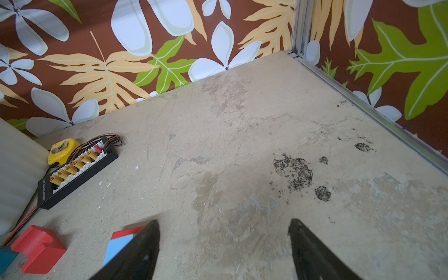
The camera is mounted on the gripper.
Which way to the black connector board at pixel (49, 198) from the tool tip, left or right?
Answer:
left
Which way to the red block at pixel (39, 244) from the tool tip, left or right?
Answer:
left
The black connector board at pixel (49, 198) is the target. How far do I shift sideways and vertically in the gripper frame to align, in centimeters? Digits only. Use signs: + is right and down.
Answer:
(-30.6, 12.6)
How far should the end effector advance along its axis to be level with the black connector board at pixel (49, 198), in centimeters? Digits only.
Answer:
14.5
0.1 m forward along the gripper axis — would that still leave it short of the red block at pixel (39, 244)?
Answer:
no
